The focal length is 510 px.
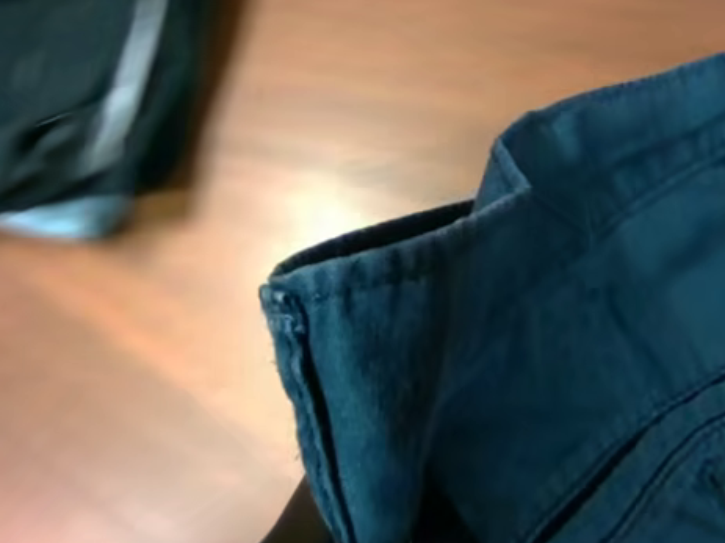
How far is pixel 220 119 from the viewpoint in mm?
340

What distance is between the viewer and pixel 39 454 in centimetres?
31.3

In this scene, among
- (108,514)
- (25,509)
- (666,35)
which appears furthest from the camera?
(25,509)

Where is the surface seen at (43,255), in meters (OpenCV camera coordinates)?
(-0.226, -0.011, 0.366)

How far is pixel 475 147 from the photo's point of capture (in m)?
0.263

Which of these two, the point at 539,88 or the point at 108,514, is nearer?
the point at 539,88

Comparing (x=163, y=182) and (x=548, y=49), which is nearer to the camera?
(x=548, y=49)

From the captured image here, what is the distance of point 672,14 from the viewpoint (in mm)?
244

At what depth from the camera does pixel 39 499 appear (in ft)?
0.995

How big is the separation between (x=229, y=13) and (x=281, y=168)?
0.482 ft

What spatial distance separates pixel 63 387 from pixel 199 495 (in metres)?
0.125

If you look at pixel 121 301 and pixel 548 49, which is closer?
pixel 548 49

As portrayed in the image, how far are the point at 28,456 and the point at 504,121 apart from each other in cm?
34.2

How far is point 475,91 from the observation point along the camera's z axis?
10.76 inches

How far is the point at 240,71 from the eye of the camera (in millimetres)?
347

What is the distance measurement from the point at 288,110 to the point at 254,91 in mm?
35

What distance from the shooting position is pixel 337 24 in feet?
1.070

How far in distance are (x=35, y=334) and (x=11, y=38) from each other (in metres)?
0.221

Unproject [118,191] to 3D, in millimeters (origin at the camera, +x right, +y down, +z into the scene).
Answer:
(-148, -49, 312)

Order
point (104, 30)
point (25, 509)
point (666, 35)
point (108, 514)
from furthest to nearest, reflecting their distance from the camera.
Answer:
point (104, 30) → point (25, 509) → point (108, 514) → point (666, 35)

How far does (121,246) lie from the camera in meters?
0.339

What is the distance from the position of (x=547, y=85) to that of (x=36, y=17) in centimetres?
36.8

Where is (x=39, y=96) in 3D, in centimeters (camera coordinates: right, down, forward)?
(-21.4, -11.7, 34.1)
